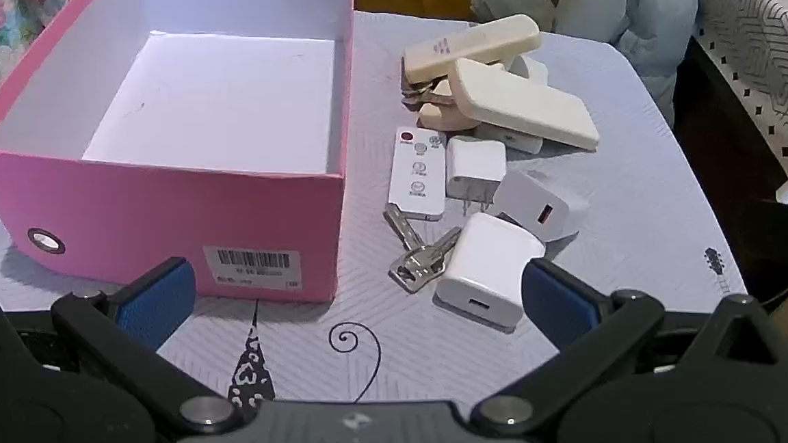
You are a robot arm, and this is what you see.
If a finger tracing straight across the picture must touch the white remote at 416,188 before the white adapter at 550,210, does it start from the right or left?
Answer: left
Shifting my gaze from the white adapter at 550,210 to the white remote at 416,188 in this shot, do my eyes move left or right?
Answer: left
